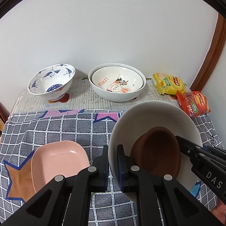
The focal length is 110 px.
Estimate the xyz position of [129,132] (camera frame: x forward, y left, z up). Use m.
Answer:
(0.125, -0.020, -0.023)

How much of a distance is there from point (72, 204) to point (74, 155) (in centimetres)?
20.1

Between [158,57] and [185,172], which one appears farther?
[158,57]

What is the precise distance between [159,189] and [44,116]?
34.1cm

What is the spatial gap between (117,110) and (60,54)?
0.32 meters

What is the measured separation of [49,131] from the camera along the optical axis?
251 millimetres

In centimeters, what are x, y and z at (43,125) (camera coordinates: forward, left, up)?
(25.9, 19.8, -3.2)

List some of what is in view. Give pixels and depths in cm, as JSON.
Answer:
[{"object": "brown dish", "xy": [159, 153], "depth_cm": 11.9}, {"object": "pink plate", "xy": [57, 161], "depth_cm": 21.0}, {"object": "white bowl", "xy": [152, 118], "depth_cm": 13.7}]

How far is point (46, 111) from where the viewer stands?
0.31m

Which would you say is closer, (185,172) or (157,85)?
(185,172)

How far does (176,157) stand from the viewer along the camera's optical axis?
10.8cm

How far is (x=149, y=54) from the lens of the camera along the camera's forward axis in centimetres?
39.9

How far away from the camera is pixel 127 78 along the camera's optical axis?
41.9 centimetres

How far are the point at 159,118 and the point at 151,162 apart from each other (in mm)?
60

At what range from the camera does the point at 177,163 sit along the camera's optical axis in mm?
104

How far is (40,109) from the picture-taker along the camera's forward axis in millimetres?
319

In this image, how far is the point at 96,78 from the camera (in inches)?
14.81
